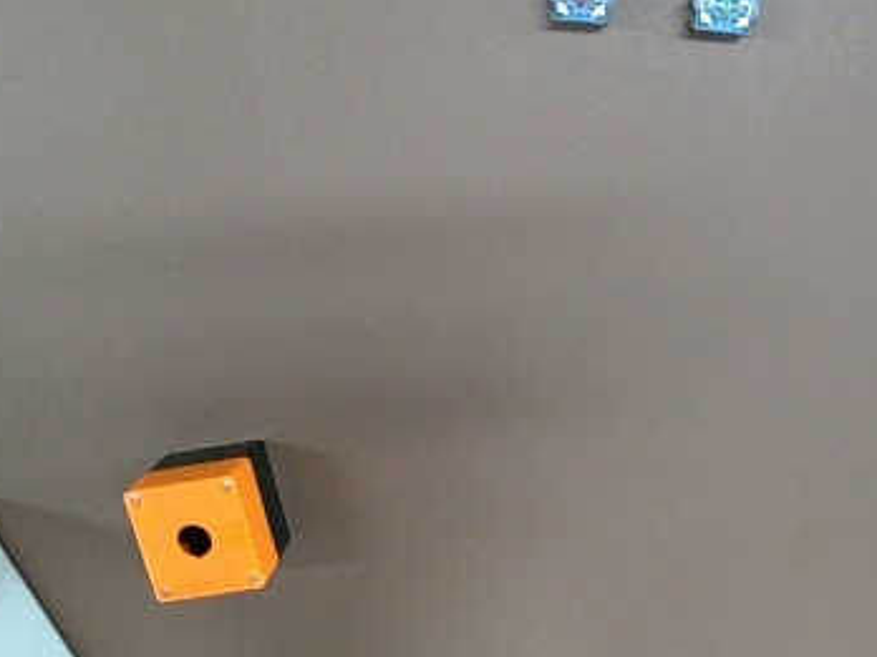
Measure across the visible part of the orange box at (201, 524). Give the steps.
Physical size ≈ 9.1 cm
Edge pixels: (138, 542), (281, 503)
Size in pixels = √((281 − 138)² + (542 − 503)²) = 148 px
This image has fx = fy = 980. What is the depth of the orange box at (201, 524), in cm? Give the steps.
Distance from the camera = focal length × physical size ÷ size in pixels = 980 × 9.1 ÷ 148 = 60.3 cm
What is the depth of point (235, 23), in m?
0.575
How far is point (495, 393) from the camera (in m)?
0.638
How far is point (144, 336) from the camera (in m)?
0.631
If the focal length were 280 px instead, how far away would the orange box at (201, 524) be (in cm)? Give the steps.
Distance from the camera = focal length × physical size ÷ size in pixels = 280 × 9.1 ÷ 148 = 17.2 cm
